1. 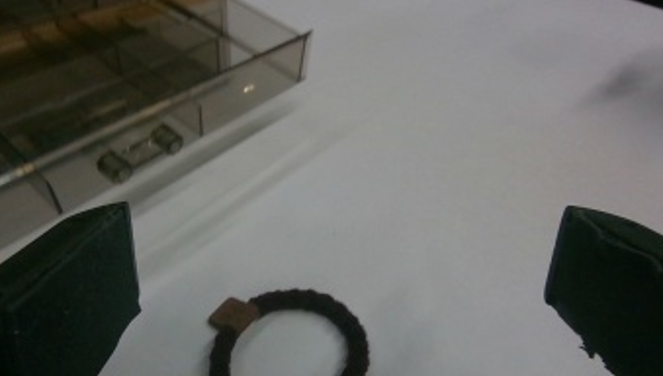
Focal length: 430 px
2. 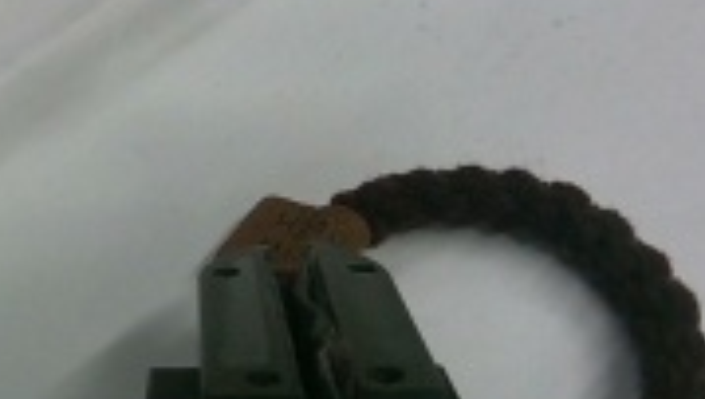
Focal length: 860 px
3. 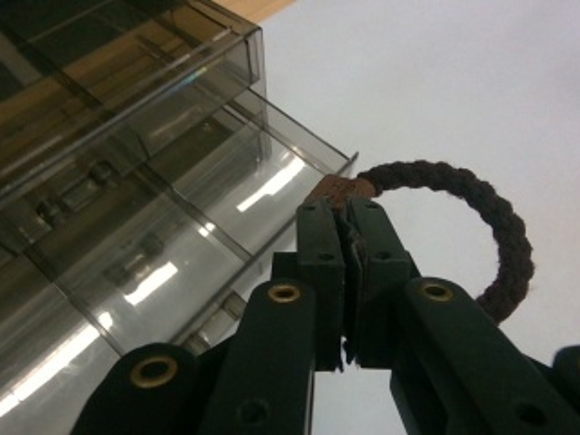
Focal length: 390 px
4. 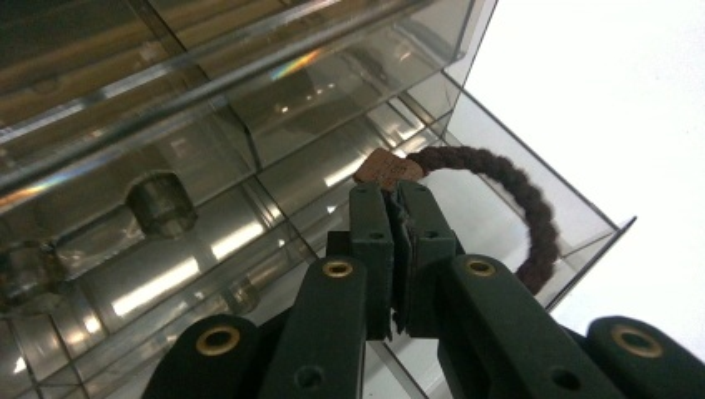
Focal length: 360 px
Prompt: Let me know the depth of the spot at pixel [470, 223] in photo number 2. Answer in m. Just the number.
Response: 0.135

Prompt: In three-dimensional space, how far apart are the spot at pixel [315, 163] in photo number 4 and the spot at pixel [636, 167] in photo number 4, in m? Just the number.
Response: 0.170

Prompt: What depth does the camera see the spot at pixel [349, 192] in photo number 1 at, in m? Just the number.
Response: 0.238

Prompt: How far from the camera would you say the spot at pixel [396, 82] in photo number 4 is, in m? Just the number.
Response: 0.104

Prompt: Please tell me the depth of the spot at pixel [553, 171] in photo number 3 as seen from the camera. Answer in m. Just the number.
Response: 0.282

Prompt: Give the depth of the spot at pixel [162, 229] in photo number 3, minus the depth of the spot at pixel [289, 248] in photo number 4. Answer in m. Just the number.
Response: 0.093

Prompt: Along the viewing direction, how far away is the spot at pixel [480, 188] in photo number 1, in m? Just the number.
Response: 0.255

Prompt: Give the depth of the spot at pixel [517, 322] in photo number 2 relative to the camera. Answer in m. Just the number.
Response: 0.127

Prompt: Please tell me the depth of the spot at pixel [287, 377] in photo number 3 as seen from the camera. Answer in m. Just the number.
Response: 0.052

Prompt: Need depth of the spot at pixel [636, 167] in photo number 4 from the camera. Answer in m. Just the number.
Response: 0.191

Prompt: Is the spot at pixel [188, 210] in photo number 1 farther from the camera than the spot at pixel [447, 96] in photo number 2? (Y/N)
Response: Y

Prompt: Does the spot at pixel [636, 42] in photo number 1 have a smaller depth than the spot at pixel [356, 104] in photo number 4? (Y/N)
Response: N

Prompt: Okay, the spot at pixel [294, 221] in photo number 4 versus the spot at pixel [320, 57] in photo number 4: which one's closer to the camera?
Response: spot at pixel [320, 57] in photo number 4

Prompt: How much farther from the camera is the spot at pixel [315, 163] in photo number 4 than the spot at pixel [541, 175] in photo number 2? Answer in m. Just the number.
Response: 0.040

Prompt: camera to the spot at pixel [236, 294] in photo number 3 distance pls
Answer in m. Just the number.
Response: 0.185

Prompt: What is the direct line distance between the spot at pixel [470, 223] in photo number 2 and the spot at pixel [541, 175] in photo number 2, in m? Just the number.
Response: 0.015

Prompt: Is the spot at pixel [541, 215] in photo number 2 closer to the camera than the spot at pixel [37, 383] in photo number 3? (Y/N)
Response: Y

